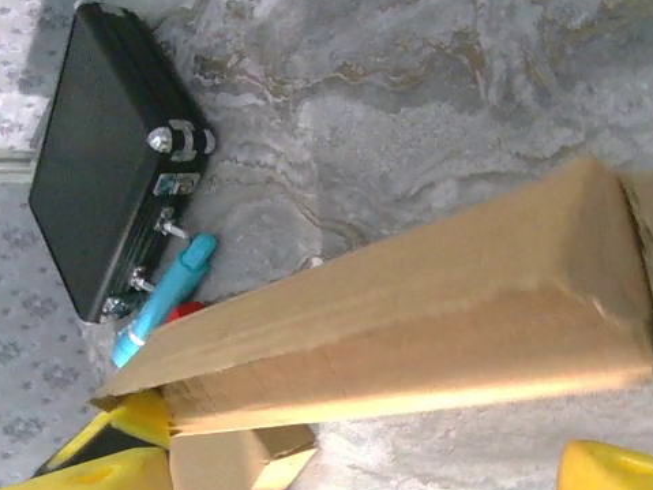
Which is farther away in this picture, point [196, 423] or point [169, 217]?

point [169, 217]

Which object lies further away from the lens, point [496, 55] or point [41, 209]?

point [41, 209]

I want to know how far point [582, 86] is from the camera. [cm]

27.9 cm

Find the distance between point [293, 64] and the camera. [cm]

43.3 cm

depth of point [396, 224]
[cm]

37.7 cm

